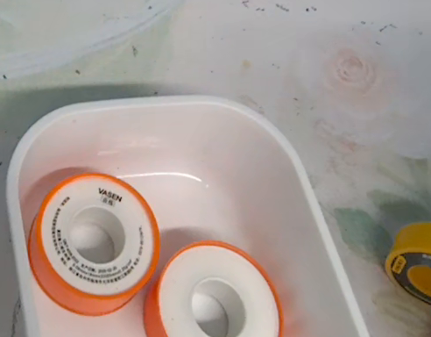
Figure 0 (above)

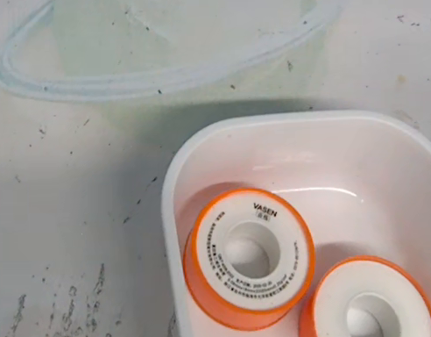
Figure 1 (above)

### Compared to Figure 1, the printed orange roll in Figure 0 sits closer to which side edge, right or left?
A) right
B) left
B) left

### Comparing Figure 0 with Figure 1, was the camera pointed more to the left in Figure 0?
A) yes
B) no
B) no

